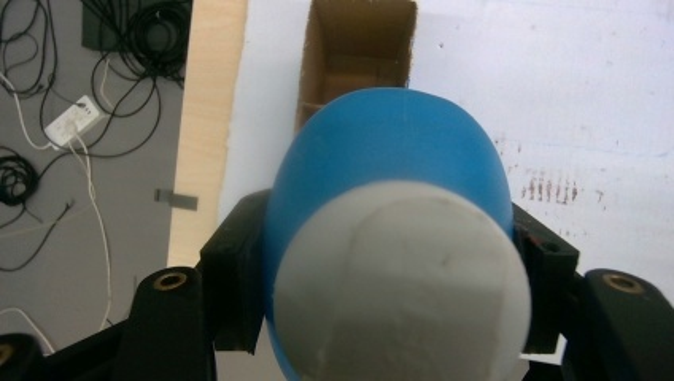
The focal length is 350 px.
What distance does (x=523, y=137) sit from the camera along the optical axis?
0.463m

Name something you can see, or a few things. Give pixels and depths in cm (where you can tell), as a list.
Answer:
- empty box [360, 48]: 44.4 cm
- bottle [390, 150]
- power strip [72, 123]: 122.7 cm

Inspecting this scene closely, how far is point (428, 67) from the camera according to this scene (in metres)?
0.469

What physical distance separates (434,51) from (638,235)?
36.8 centimetres

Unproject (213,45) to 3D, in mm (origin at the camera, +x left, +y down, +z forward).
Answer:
(185, -217, 512)

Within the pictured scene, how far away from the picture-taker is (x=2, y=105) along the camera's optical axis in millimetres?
1256

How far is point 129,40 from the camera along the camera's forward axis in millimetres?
1167

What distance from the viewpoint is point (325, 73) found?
0.460 metres

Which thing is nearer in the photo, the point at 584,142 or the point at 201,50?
the point at 584,142

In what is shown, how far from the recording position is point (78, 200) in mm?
1250

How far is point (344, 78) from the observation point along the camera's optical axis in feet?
1.565

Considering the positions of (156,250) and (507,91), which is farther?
(156,250)

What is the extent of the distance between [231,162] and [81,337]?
1.258 meters

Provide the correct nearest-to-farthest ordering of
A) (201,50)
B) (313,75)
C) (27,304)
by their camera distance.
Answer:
(313,75) < (201,50) < (27,304)

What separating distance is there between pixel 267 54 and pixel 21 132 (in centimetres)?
130.1

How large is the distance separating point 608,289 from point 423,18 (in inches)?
18.86

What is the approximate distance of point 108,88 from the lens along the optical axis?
121.2 centimetres

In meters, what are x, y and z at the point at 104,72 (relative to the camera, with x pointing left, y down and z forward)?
(0.826, -0.420, 1.210)
